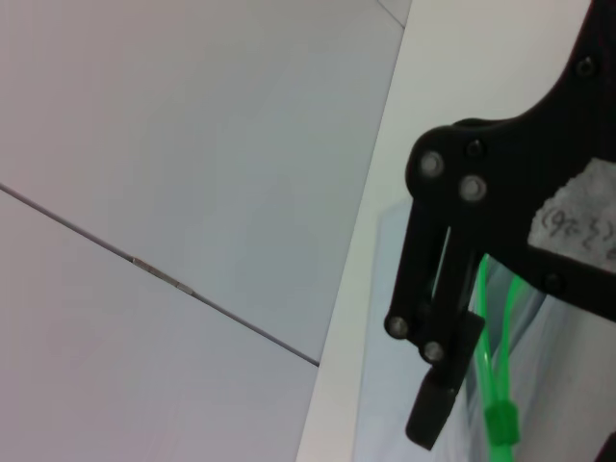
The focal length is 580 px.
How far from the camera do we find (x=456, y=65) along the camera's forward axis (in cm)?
54.7

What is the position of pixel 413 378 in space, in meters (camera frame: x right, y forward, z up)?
(0.072, 0.378, -0.093)

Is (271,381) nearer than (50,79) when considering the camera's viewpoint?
No

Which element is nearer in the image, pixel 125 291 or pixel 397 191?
pixel 125 291

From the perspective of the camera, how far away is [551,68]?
1.420 ft

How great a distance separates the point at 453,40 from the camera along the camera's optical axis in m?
0.577

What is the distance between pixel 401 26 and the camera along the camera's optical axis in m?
0.679

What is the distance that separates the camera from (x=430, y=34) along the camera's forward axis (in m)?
0.626

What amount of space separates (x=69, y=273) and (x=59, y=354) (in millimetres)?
47

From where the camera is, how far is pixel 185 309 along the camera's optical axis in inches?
15.68

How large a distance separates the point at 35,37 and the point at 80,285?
156 millimetres

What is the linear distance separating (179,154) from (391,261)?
0.182m

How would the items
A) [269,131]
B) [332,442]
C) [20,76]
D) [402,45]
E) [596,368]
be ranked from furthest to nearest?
[402,45]
[269,131]
[332,442]
[20,76]
[596,368]

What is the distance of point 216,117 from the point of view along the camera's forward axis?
1.467 feet

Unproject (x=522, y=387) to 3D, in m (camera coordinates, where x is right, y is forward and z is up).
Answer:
(0.115, 0.310, -0.081)

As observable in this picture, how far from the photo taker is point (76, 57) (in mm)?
381
